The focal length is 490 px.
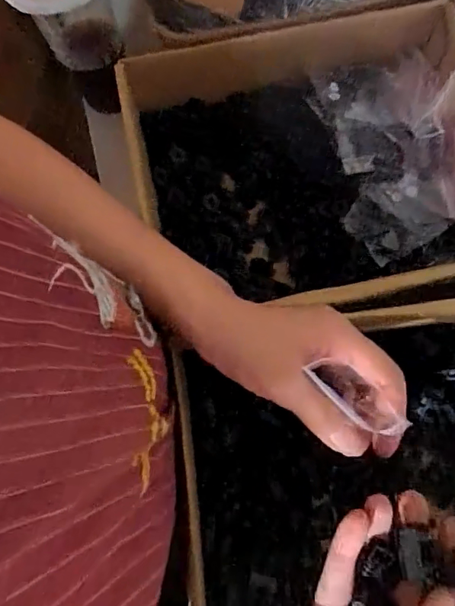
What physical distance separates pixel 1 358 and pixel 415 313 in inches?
11.28

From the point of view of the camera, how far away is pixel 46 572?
7.42 inches

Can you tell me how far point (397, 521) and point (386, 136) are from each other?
1.086ft

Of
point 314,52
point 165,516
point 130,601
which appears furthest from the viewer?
point 314,52

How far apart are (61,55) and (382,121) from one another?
31.4 cm

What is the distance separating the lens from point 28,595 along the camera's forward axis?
181 mm

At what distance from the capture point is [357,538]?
27.5 cm

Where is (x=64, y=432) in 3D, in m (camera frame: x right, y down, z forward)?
(-0.067, 0.052, 0.210)

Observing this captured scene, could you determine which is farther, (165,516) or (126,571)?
(165,516)

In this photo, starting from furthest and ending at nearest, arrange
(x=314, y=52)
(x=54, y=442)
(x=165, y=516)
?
(x=314, y=52)
(x=165, y=516)
(x=54, y=442)

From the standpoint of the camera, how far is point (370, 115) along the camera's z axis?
0.451 meters

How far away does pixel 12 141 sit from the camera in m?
0.339

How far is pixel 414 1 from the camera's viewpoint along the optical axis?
425 mm

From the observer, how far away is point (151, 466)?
273mm

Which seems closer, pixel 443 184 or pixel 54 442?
pixel 54 442

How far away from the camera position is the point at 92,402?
22.8cm

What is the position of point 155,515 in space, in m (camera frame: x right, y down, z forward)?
(-0.038, 0.112, 0.277)

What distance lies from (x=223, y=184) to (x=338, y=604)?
1.189 feet

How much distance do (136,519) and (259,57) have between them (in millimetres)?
399

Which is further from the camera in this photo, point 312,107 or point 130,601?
point 312,107

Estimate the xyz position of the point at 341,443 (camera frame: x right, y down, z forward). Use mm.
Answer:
(71, 86, 315)

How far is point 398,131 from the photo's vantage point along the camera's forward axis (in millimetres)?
454

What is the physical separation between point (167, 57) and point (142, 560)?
15.35 inches
